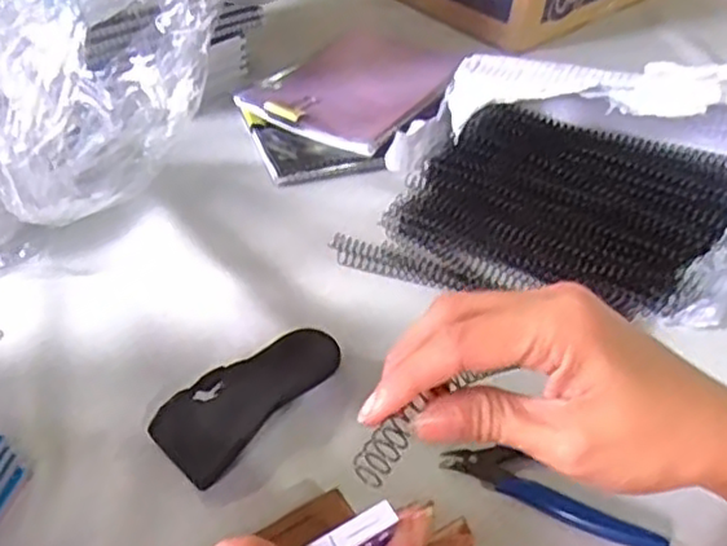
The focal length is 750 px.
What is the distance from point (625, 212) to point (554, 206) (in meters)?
0.051

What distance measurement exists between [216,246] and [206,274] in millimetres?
30

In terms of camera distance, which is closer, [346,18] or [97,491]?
[97,491]

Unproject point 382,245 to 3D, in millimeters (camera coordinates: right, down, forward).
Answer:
(14, -21, 581)

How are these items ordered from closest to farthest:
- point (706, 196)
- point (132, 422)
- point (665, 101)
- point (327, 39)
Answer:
point (132, 422)
point (665, 101)
point (706, 196)
point (327, 39)

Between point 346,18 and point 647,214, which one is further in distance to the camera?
point 346,18

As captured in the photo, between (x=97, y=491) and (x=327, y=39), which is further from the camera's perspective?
(x=327, y=39)

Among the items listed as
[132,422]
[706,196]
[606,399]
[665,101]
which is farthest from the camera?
[706,196]

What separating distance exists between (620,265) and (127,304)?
1.156 ft

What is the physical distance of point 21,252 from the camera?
1.765ft

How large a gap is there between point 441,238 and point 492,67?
134 mm

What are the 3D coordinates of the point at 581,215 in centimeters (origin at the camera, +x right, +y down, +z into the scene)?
(16.3, -4.3, 56.3)

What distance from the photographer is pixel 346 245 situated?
1.904ft

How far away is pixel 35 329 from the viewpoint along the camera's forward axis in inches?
20.23

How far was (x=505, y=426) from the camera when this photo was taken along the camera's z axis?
261mm

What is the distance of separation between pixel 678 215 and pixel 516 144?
135 millimetres

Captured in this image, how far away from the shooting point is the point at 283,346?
1.550ft

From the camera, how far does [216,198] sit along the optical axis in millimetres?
619

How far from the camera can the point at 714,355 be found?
53.0 cm

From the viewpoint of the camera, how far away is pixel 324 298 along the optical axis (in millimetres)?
535

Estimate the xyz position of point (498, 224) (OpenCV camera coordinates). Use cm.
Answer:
(10.4, -3.7, 57.7)

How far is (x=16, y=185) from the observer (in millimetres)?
465

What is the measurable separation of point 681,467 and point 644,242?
1.061 ft
